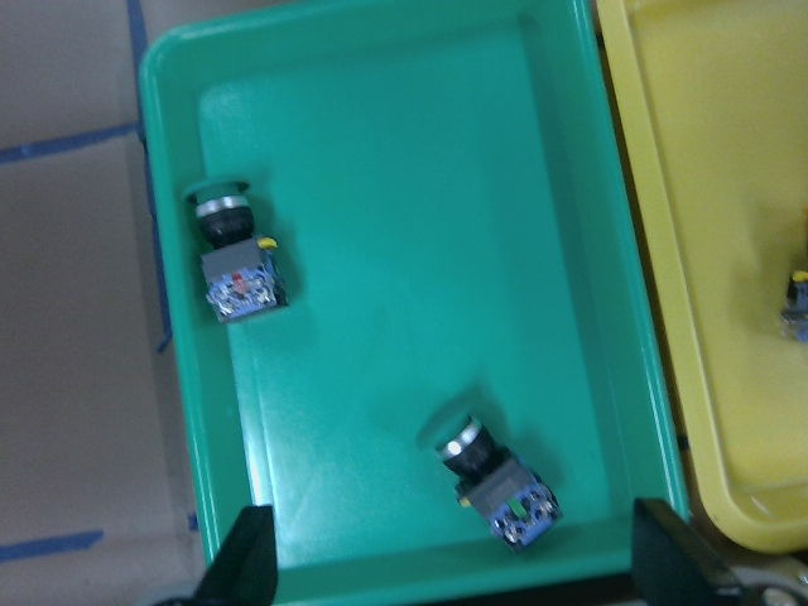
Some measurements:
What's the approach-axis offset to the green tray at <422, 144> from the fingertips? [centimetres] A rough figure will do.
20cm.
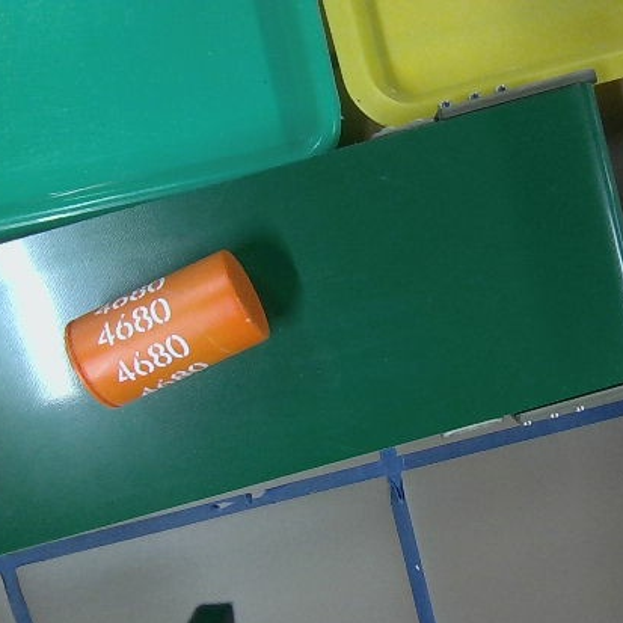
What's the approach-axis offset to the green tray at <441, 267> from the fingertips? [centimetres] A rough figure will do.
20cm.
